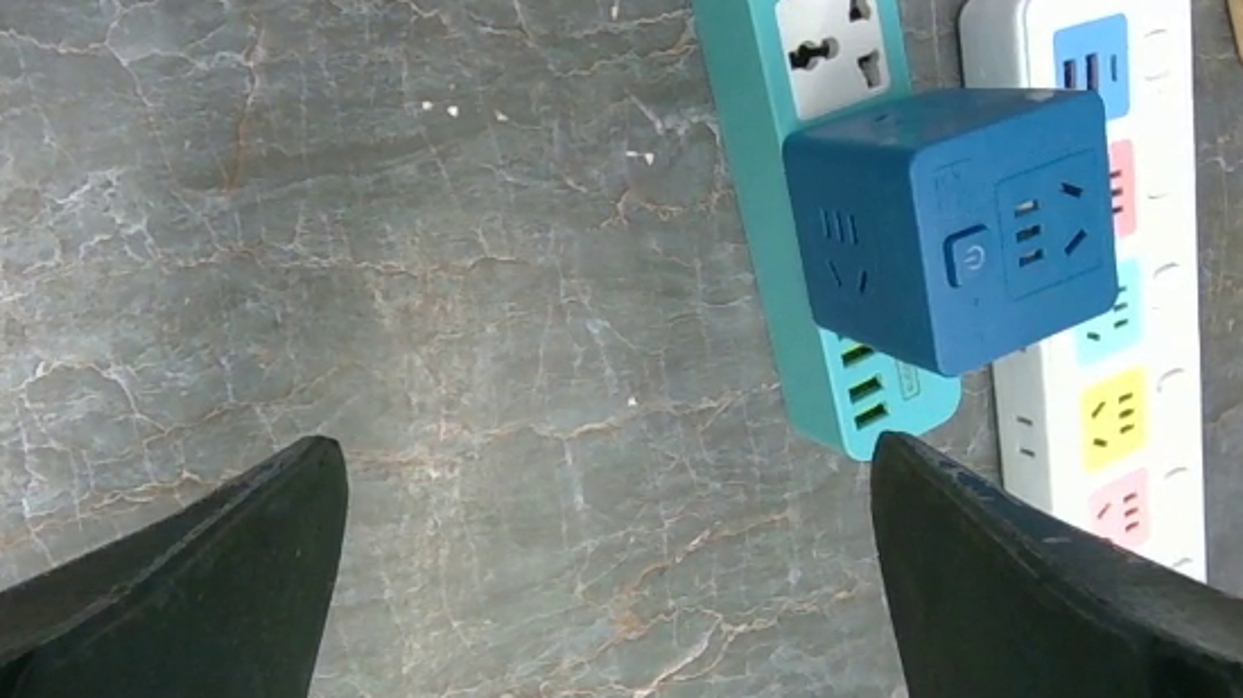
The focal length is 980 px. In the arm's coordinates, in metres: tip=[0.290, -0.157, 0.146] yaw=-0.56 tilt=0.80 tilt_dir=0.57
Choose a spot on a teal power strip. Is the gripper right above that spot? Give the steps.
Teal power strip: pixel (857, 396)
Where the gripper would land: (407, 326)
Gap right in the image: about 0.133 m
Gap up in the image: about -0.028 m
Image right, in the arm's axes = (cos(yaw), sin(yaw)) = (cos(-0.56), sin(-0.56)) = (0.847, -0.531)
Image up, in the arm's axes = (-sin(yaw), cos(yaw)) = (0.531, 0.847)
Move = gap right * image right + gap up * image up = 0.133 * (0.847, -0.531) + (-0.028) * (0.531, 0.847) = (0.098, -0.094) m
Goal = tip + move = (0.290, -0.157) + (0.098, -0.094) = (0.388, -0.251) m
Distance to move = sqrt(0.098^2 + (-0.094)^2) = 0.136 m
Lined up (within 0.02 m)? 0.136 >= 0.02, so no
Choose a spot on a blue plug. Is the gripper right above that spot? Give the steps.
Blue plug: pixel (950, 193)
Where the gripper would land: (407, 326)
Gap right in the image: about 0.109 m
Gap up in the image: about 0.037 m
Image right, in the arm's axes = (cos(yaw), sin(yaw)) = (cos(-0.56), sin(-0.56)) = (0.847, -0.531)
Image up, in the arm's axes = (-sin(yaw), cos(yaw)) = (0.531, 0.847)
Move = gap right * image right + gap up * image up = 0.109 * (0.847, -0.531) + 0.037 * (0.531, 0.847) = (0.112, -0.027) m
Goal = tip + move = (0.290, -0.157) + (0.112, -0.027) = (0.402, -0.184) m
Distance to move = sqrt(0.112^2 + (-0.027)^2) = 0.115 m
Lined up (within 0.02 m)? 0.115 >= 0.02, so no
